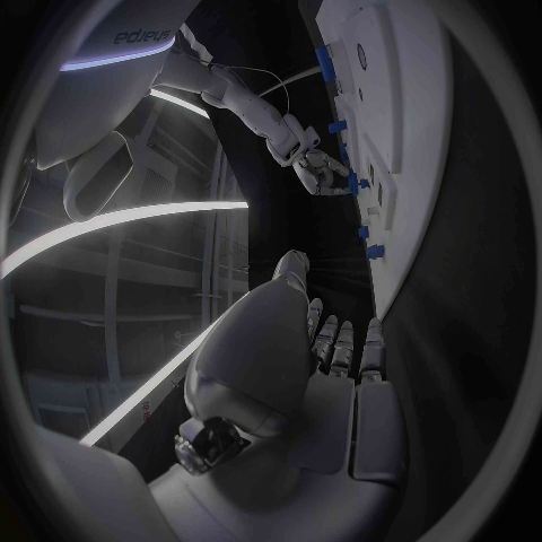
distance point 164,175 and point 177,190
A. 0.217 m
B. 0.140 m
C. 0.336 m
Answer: C
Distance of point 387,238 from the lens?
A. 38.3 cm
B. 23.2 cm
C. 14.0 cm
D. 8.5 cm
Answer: C
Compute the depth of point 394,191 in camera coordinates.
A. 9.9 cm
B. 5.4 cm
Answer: A
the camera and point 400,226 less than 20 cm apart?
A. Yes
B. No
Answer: A
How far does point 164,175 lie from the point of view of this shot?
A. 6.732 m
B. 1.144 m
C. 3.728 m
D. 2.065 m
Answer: D
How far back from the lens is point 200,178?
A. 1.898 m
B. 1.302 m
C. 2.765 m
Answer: C
